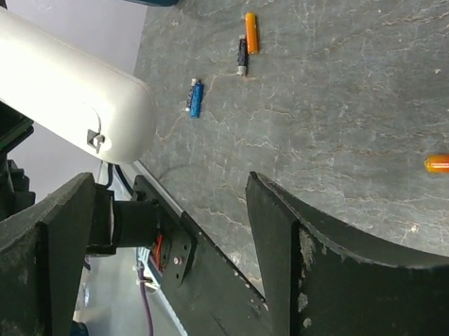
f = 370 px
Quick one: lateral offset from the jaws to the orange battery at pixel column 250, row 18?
That's 8.3 cm to the right.
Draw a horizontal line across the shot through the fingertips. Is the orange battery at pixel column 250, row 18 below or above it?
In the shot, the orange battery at pixel column 250, row 18 is above the fingertips.
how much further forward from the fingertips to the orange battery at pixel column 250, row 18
25.0 cm.
